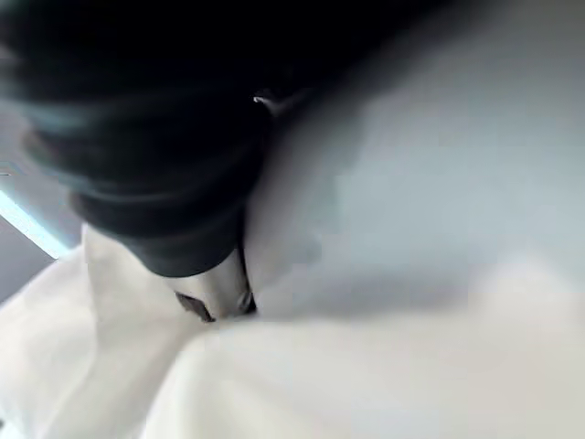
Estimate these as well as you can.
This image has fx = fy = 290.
**How far from the camera would you say the spot at [581, 225] is? Roughly is fine.**
Roughly 9cm

**depth of the spot at [47, 84]
Roughly is fine.**
Roughly 9cm

**Let me know the depth of the spot at [576, 228]. Roughly is fine.**
Roughly 9cm

**how far away is the spot at [576, 228] from the spot at [52, 87]
Roughly is fine.**
Roughly 18cm

**How far does the camera sit from the spot at [561, 310]? Roughly is fine.**
Roughly 10cm

**Could you check if the spot at [554, 381] is closer to the camera than 4.2cm?**
No

